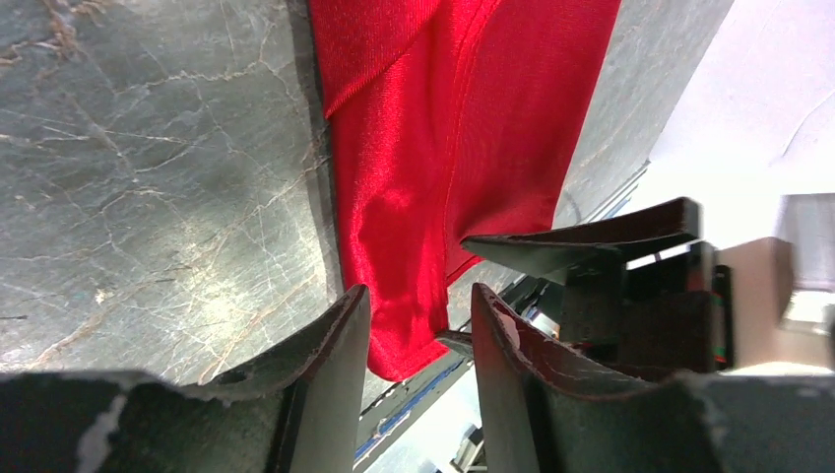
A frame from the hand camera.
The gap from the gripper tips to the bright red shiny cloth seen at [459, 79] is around 84 mm.
